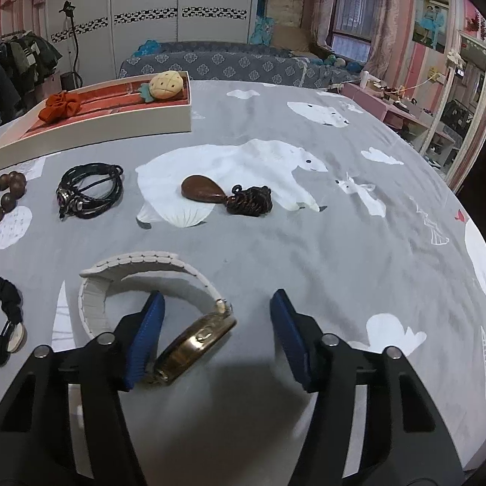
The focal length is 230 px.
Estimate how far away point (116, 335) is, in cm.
7.5
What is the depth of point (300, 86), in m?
1.365
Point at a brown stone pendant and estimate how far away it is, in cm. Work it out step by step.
Position in the image: (196, 188)
Edge pixels: (181, 186), (223, 191)
Size in the image = sqrt((223 - 181)**2 + (191 - 186)**2) = 42 px
Actual size ~ 3.3 cm
Distance = focal length * actual size / size in the image = 230 * 3.3 / 42 = 18.1 cm
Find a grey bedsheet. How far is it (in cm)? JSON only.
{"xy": [410, 277], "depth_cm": 13.0}
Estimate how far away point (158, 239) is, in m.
0.150
